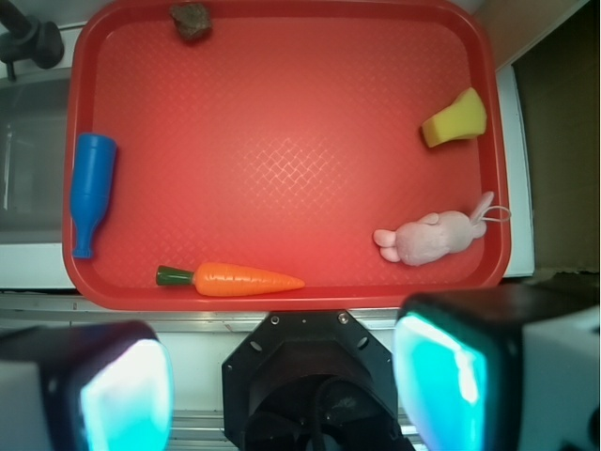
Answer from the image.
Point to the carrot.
(234, 278)
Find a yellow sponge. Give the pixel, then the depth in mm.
(455, 121), 268 mm
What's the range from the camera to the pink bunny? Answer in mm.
252 mm, roughly.
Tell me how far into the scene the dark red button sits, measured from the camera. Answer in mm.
I don't see any dark red button in this image.
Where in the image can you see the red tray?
(283, 38)
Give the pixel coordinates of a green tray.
This image doesn't seem to have a green tray in it.
